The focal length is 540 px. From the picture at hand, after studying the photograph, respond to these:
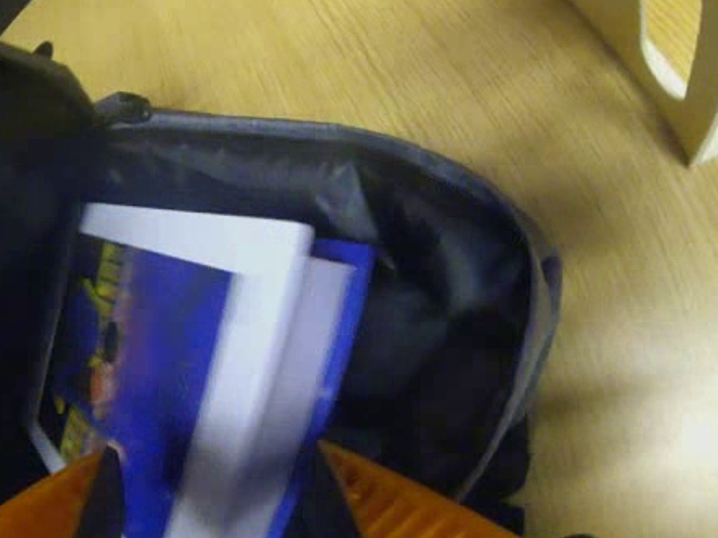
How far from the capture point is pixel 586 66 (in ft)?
0.67

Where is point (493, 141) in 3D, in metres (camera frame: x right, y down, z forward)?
(0.063, -0.062, 0.224)

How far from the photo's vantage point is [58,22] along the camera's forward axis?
1.335 feet

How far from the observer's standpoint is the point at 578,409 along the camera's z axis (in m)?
0.20

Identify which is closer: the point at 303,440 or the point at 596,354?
the point at 303,440

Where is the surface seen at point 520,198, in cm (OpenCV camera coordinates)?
(7.2, -3.2, 21.7)

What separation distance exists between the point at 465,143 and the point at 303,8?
0.14m

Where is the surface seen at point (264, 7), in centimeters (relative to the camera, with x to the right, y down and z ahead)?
(-4.9, -18.9, 29.1)

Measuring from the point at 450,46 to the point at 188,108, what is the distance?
17.6 cm

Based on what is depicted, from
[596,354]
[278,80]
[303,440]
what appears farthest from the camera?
[278,80]

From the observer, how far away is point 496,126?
0.22 meters

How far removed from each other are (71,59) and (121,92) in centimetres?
11.8

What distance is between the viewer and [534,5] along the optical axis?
21.6 cm

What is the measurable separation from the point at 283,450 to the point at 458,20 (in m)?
0.23

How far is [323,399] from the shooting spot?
5.90 inches

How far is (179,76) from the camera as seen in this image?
320mm

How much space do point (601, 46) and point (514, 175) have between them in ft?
0.27

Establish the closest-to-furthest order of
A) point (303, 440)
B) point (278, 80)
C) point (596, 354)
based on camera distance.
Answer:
1. point (303, 440)
2. point (596, 354)
3. point (278, 80)

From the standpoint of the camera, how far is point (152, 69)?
1.092 feet

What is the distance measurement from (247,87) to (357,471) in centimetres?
25.1

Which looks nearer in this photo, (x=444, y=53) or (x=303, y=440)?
(x=303, y=440)

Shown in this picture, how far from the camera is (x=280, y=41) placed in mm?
282
